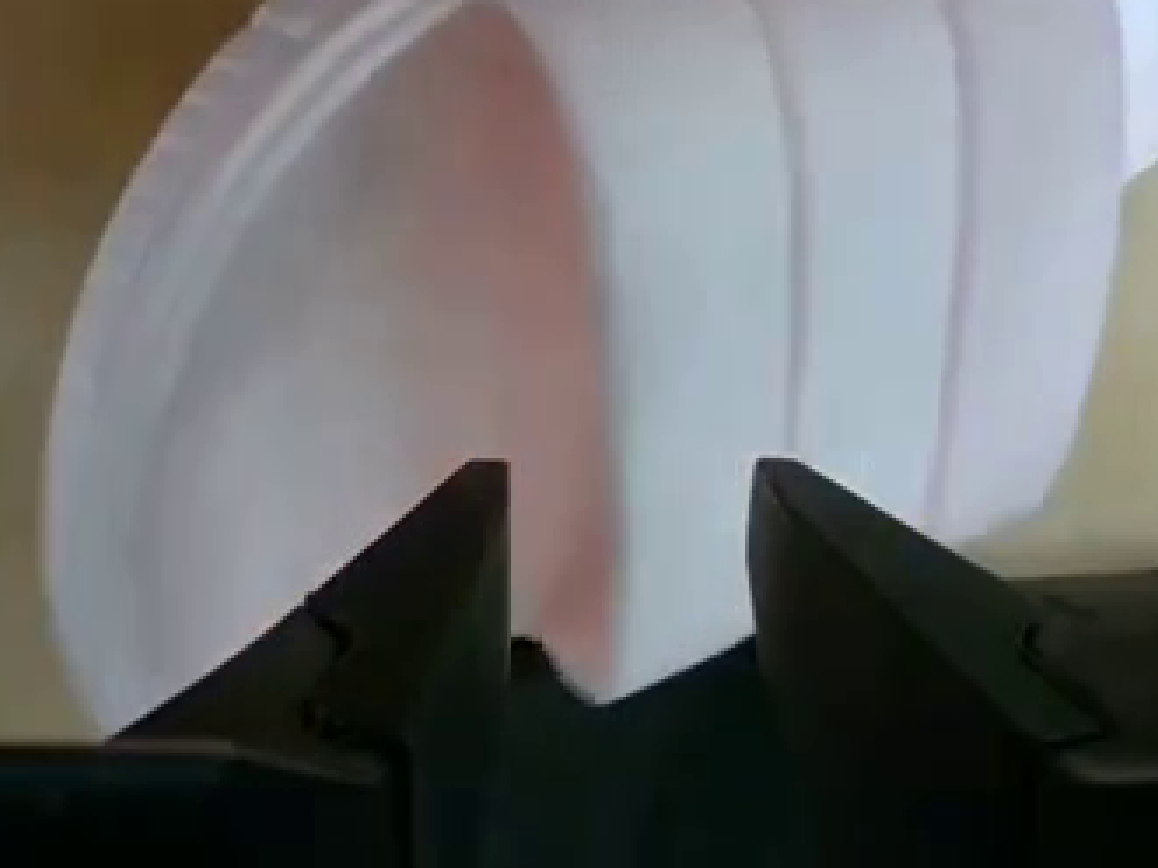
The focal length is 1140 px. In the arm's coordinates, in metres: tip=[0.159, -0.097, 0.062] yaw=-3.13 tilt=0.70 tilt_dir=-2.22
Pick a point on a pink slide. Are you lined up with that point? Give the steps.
Pink slide: pixel (617, 204)
Going straight down, the gripper lands at: (597, 506)
Gap right in the image: about -0.006 m
Gap up in the image: about 0.026 m
Image right, in the arm's axes = (cos(yaw), sin(yaw)) = (cos(-3.13), sin(-3.13)) = (-1.000, -0.012)
Image up, in the arm's axes = (-sin(yaw), cos(yaw)) = (0.012, -1.000)
Move = gap right * image right + gap up * image up = -0.006 * (-1.000, -0.012) + 0.026 * (0.012, -1.000) = (0.006, -0.026) m
New position = tip + move = (0.159, -0.097) + (0.006, -0.026) = (0.165, -0.123) m
Length of the move = sqrt(0.006^2 + (-0.026)^2) = 0.027 m
Lined up (within 0.02 m)? 0.027 >= 0.02, so no
